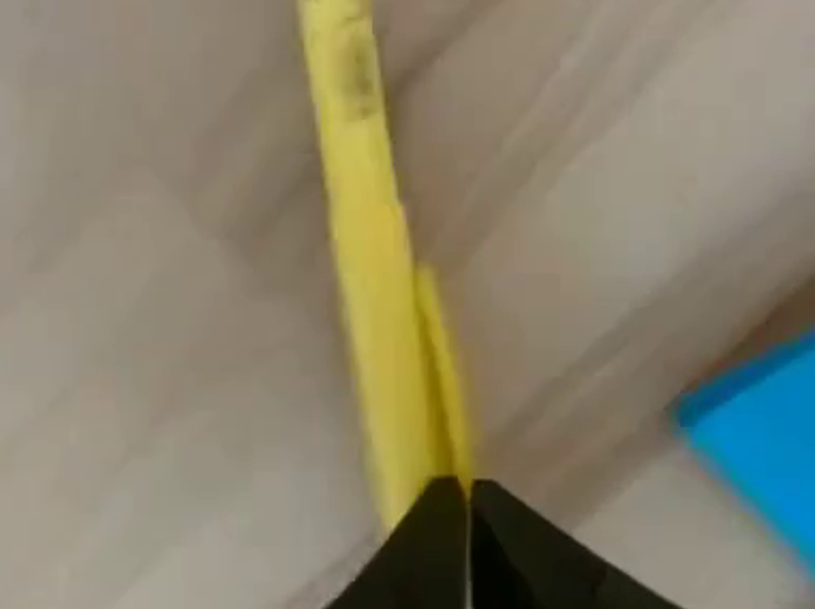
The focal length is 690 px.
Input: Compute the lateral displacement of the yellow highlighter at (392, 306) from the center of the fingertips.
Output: left by 1.1 centimetres
